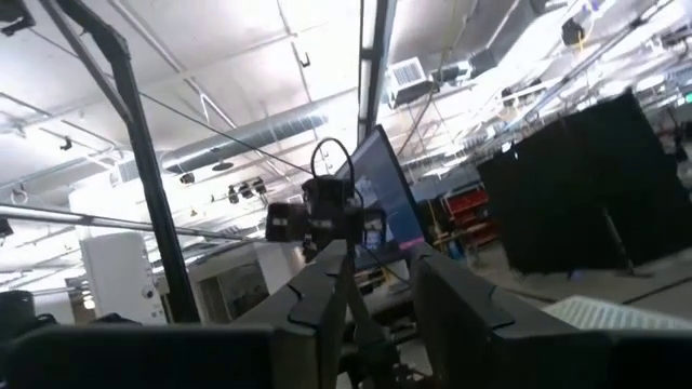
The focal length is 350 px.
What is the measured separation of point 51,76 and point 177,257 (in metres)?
2.312

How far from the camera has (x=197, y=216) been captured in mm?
4340

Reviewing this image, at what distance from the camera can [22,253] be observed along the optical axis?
11.562 feet

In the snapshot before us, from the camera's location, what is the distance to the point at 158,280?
11.818ft

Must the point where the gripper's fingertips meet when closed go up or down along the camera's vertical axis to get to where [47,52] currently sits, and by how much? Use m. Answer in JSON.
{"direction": "up", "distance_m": 0.876}

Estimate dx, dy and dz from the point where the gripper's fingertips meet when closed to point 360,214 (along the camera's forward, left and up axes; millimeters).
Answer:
(424, -12, -11)

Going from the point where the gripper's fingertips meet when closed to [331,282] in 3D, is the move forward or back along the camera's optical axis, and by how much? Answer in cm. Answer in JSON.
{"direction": "back", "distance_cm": 3.4}

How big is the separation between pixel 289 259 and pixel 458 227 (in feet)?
7.813

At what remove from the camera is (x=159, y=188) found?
0.760 m

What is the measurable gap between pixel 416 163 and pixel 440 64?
5.266 ft

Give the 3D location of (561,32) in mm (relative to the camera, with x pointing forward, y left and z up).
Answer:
(3614, -2253, 1694)

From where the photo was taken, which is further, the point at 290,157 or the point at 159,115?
the point at 290,157

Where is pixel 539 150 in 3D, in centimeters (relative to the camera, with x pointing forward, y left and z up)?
(422.6, -234.8, 54.1)

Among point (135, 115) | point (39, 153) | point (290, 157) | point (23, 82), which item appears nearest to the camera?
point (135, 115)

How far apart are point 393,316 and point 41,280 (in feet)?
14.858

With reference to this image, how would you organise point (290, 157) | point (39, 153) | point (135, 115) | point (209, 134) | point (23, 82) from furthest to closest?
point (290, 157) > point (209, 134) > point (39, 153) > point (23, 82) > point (135, 115)

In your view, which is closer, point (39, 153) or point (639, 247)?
point (39, 153)

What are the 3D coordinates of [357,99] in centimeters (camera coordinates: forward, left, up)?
(341.4, -11.4, 93.0)

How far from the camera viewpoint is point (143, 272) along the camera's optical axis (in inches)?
138.63

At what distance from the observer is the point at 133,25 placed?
211.3cm

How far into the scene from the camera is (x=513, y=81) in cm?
440.3

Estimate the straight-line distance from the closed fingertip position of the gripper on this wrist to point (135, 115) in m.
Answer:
0.823

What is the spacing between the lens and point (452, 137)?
4802 millimetres

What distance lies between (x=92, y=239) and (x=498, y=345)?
4122 mm

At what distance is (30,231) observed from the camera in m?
3.122

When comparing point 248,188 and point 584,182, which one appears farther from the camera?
point 248,188

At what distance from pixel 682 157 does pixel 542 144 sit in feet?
5.476
